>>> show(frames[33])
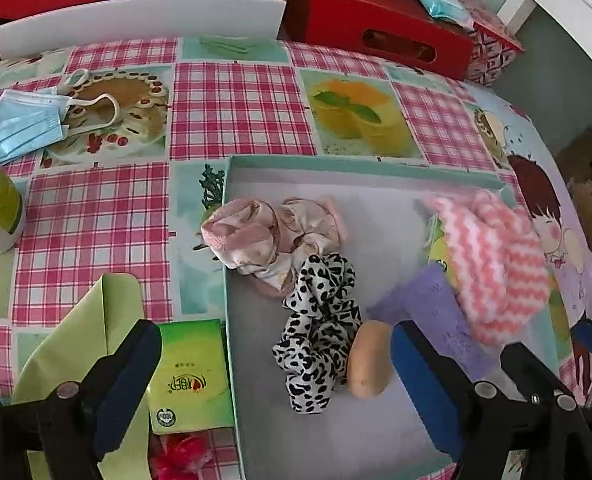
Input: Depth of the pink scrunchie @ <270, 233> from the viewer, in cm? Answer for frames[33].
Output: 19 cm.
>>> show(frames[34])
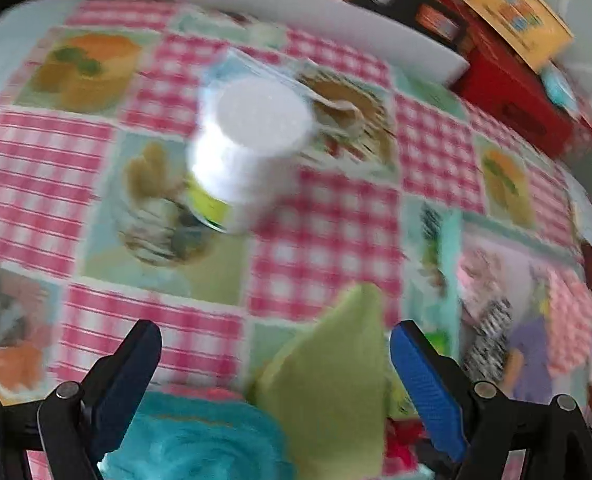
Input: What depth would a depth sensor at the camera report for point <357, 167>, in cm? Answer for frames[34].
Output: 27 cm.
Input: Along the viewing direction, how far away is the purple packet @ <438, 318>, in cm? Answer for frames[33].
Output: 21 cm.
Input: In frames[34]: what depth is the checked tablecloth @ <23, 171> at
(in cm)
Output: 18 cm.
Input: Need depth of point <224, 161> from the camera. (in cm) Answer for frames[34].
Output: 14 cm.
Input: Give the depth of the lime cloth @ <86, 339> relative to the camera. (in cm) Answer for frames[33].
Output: 16 cm.
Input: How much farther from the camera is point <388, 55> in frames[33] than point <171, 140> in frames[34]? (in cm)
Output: 22 cm.
